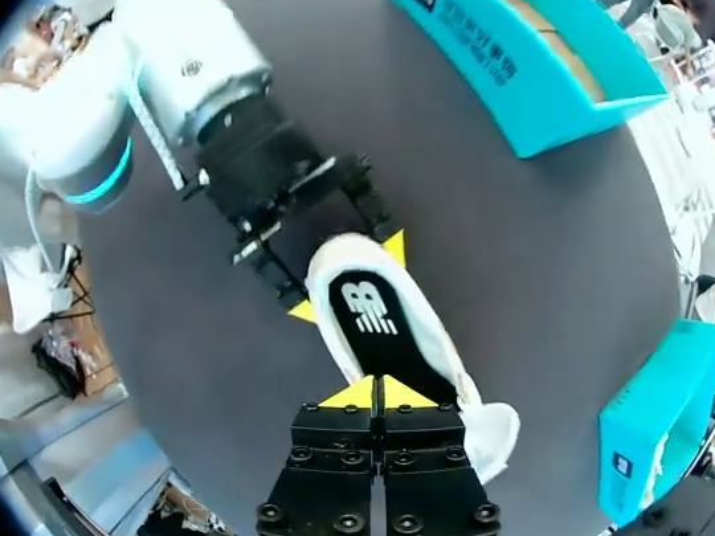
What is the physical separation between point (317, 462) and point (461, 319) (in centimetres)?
24.8

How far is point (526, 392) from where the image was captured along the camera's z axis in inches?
10.92

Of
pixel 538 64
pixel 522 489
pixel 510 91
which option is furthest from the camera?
pixel 522 489

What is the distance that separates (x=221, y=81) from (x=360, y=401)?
0.652ft

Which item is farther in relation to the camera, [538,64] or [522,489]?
[522,489]

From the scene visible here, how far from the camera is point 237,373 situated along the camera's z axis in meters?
0.286

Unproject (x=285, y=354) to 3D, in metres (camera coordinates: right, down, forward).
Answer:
(-0.079, 0.092, 0.285)

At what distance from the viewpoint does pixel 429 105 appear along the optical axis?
0.286 meters

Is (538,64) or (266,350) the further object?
(266,350)

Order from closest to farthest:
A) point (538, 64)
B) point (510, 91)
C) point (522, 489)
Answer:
point (538, 64), point (510, 91), point (522, 489)

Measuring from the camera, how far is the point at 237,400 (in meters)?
0.285

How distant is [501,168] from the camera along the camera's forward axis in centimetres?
28.3

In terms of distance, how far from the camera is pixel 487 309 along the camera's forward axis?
28.1cm

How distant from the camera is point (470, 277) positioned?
0.925ft

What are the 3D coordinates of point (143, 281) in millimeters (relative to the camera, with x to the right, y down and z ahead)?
(-285, 15, 290)

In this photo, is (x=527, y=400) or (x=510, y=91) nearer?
(x=510, y=91)

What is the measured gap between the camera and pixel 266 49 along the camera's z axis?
0.294 metres

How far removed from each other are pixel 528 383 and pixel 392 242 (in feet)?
0.823

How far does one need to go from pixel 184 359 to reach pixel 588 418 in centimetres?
58.8

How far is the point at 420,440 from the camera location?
73 millimetres

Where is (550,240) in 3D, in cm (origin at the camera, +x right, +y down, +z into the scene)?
(23.3, -3.6, 28.0)

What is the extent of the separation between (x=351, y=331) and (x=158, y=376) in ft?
0.940

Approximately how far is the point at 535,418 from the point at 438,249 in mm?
268
